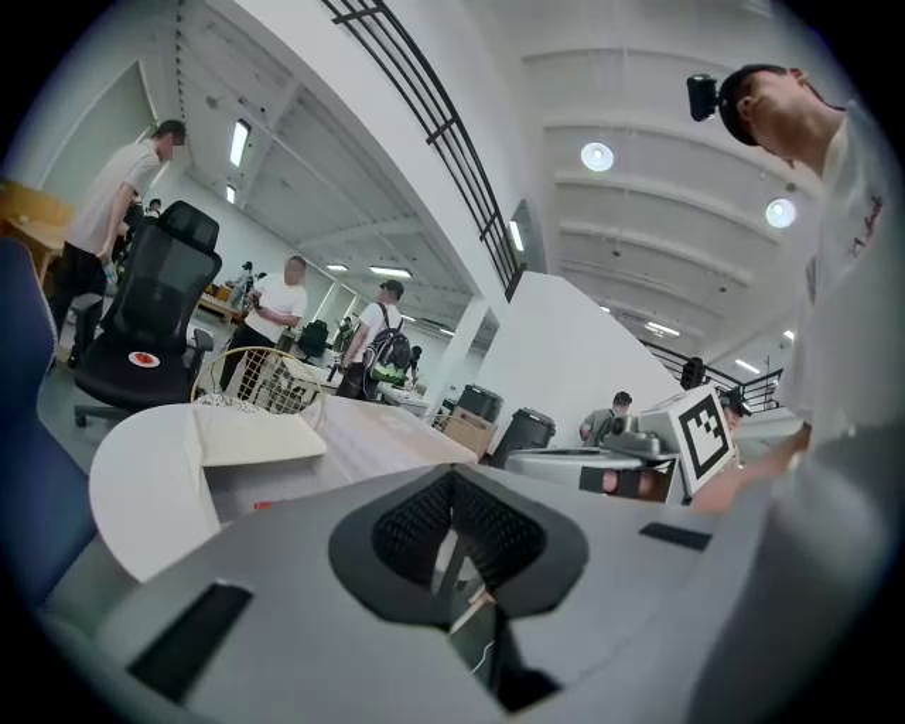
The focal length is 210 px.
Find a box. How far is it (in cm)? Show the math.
Position in the image: (467, 429)
Endpoints: (446, 421), (488, 442)
Size in pixels = √((488 - 446)² + (442 - 421)²) = 47 px
Actual size ≈ 63.0 cm
Distance from the camera = focal length · actual size / size in pixels = 210 · 63.0 / 47 = 281.5 cm
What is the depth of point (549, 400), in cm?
311.5
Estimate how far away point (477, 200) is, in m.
2.552
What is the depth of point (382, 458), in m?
0.676
